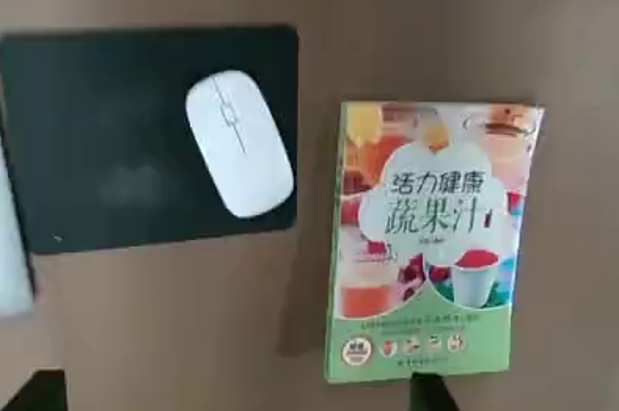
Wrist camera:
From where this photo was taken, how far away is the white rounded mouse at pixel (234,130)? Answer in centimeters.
43.6
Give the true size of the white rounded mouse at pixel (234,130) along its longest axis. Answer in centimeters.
11.3
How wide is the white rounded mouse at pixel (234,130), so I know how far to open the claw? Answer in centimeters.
5.6
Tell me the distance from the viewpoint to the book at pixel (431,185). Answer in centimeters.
50.6
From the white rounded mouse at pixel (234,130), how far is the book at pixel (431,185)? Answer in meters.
0.178
